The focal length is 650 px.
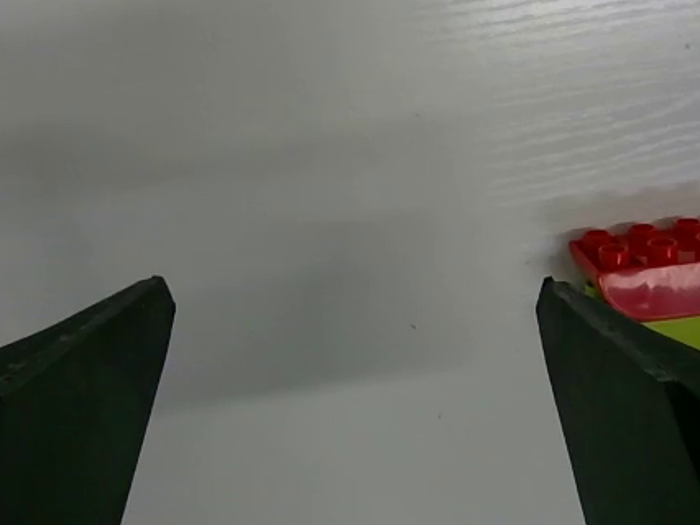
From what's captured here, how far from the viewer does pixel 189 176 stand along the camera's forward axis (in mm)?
224

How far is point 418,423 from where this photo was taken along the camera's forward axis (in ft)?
0.84

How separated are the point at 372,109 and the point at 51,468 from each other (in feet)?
0.49

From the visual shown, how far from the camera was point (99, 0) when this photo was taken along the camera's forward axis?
205 mm

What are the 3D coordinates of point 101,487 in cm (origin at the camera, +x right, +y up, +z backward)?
(-4.4, -4.0, -11.9)

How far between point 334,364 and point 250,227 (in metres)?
0.06

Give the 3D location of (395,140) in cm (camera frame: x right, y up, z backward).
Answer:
(1.5, 4.2, -21.7)

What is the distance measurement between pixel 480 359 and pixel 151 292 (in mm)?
141

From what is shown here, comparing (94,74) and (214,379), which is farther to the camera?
(214,379)

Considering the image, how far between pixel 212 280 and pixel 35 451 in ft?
0.47

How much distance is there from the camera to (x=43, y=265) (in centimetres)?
23.8

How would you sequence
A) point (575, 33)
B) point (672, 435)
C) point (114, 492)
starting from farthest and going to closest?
point (575, 33)
point (114, 492)
point (672, 435)

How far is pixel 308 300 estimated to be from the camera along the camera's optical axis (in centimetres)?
23.9

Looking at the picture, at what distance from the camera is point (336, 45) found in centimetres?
20.6

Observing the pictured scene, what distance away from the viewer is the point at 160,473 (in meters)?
0.27

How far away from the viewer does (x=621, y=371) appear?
0.10 metres

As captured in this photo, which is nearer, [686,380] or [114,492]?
[686,380]
